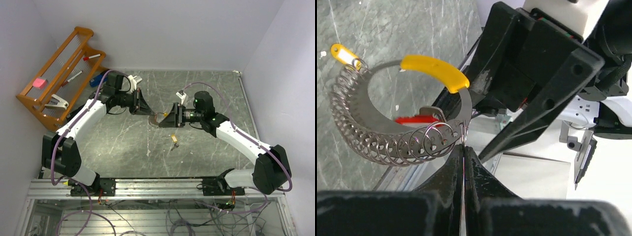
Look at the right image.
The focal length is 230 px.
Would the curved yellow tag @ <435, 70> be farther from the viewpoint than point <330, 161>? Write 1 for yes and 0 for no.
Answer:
0
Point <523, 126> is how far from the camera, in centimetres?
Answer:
About 19.1 cm
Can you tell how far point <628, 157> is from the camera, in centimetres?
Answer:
About 121.3 cm
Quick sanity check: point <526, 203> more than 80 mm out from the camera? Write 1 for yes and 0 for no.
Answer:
0
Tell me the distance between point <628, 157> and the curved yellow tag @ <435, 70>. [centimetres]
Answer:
About 133.0 cm
